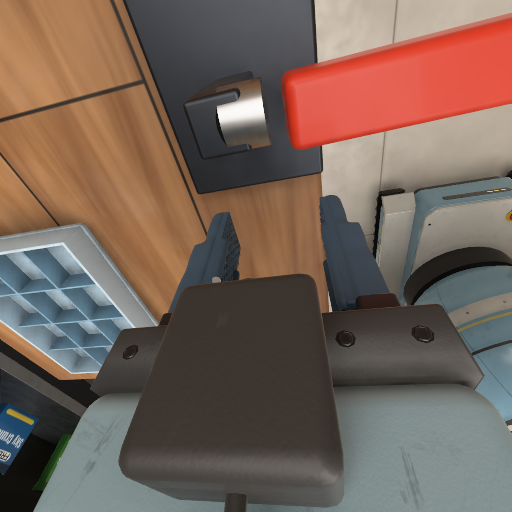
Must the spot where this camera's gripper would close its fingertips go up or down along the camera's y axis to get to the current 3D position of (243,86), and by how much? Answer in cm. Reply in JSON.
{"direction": "up", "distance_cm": 4.7}

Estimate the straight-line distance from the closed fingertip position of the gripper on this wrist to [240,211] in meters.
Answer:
0.08

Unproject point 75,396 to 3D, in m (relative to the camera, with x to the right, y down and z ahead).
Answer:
(-1.417, 1.103, 2.045)

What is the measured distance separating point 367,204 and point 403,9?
0.58 meters

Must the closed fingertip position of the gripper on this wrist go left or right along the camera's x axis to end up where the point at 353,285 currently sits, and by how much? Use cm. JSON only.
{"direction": "right", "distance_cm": 2.1}

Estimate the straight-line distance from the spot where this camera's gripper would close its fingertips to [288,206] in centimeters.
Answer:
7.3

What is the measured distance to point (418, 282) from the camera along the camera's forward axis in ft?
3.20

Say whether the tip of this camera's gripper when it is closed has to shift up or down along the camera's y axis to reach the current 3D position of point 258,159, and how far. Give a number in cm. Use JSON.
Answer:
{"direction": "up", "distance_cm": 5.1}

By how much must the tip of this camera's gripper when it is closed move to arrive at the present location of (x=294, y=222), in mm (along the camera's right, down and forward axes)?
(22, -11, 77)

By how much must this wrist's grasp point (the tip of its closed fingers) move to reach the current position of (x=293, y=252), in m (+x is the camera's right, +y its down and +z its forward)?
(0.024, 0.016, 0.099)

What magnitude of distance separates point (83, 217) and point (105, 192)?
0.04 meters

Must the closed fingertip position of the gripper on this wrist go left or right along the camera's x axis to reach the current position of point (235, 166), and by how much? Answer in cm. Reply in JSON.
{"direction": "left", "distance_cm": 2.8}

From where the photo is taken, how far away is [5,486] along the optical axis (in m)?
1.54

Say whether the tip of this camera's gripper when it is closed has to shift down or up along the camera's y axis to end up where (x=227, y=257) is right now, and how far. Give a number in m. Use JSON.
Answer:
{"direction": "down", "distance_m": 0.020}

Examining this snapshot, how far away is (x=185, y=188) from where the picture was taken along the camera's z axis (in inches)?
8.62

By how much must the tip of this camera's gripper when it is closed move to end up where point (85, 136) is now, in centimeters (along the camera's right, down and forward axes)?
(-14.1, -7.1, 4.0)

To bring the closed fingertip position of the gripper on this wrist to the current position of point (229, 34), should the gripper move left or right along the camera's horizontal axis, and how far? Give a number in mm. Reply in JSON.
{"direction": "left", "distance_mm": 27}

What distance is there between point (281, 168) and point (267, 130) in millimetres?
87

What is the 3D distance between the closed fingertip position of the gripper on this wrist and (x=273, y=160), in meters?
0.06

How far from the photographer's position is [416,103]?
92 mm
